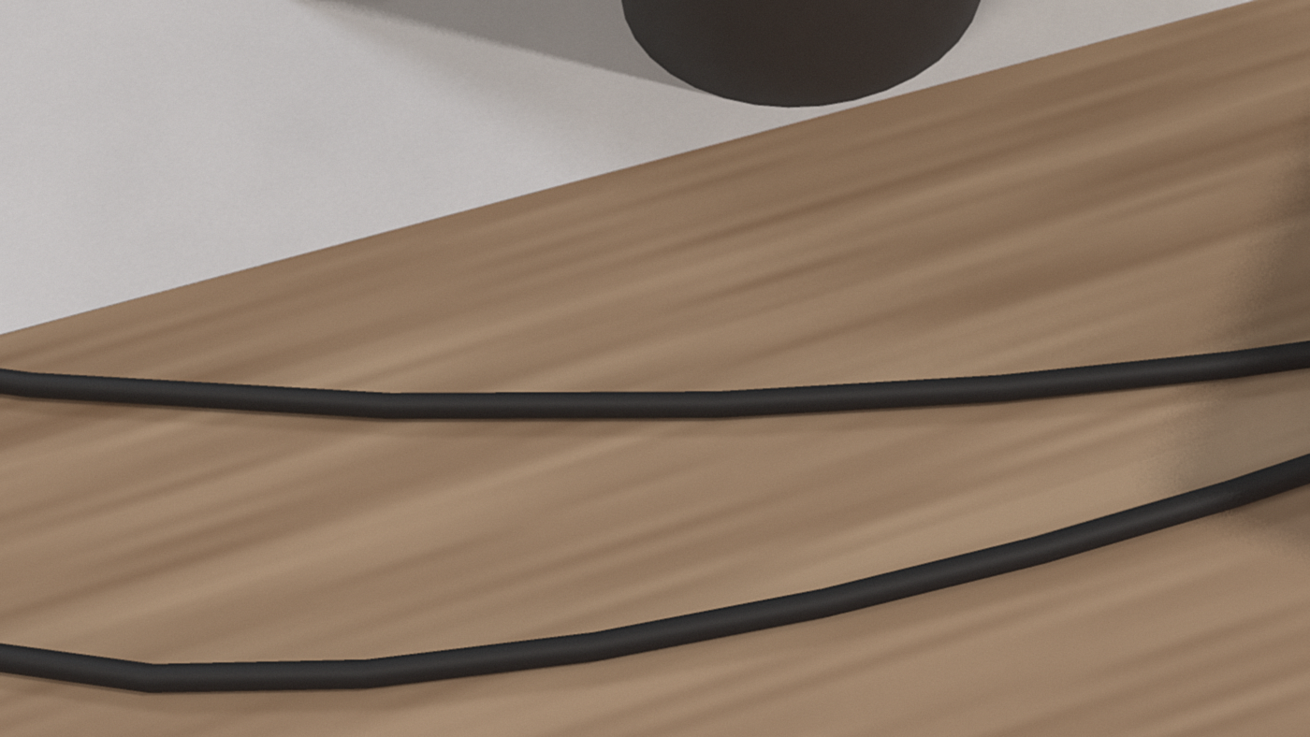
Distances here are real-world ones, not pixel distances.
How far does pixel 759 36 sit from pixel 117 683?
5.03 inches

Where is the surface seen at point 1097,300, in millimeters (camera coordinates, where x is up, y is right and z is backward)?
(9, 62, -231)

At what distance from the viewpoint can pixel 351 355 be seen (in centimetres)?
23.8

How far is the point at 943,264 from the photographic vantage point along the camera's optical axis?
0.779ft

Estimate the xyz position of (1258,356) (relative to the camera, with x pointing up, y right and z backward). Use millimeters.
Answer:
(2, 80, -219)

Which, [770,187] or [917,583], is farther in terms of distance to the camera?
[770,187]

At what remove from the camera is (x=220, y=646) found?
0.21 metres

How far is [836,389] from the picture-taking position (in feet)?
0.73

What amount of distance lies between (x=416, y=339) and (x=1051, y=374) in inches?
3.50

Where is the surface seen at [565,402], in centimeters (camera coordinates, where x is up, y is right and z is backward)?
(-0.5, -1.2, -22.5)

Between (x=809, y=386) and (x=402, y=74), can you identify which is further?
(x=402, y=74)

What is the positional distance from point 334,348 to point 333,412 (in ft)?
0.04

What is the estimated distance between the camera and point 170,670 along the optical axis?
0.21 metres

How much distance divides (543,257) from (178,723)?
0.08m

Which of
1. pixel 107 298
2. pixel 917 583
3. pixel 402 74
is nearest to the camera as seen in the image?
pixel 917 583

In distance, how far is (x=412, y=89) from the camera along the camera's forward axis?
26.8cm

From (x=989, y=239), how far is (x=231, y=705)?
12.2cm

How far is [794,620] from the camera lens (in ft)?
0.67

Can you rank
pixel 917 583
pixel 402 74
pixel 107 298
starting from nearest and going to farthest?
pixel 917 583 < pixel 107 298 < pixel 402 74

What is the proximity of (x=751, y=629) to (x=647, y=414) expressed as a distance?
0.04 metres

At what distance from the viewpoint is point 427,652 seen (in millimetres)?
205

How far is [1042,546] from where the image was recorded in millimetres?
205
